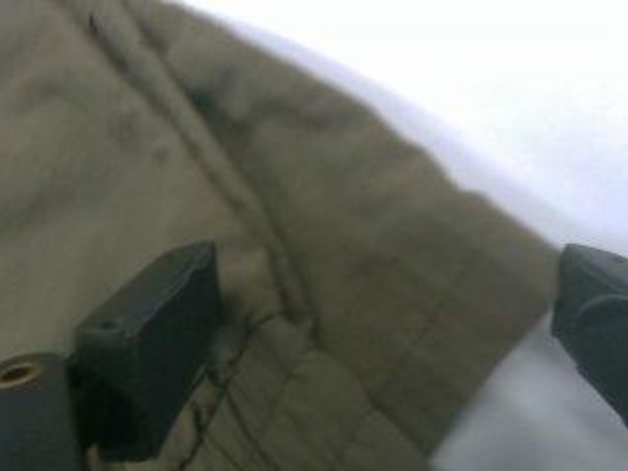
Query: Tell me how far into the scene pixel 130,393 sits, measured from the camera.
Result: roughly 0.065 meters
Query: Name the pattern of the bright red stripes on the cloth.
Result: No red stripes; it's plain olive-brown
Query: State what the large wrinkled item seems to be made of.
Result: Woven fabric
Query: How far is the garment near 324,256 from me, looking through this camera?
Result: roughly 0.098 meters
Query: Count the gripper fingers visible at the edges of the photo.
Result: There are two gripper fingers visible.
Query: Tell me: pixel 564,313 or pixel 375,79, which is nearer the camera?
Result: pixel 564,313
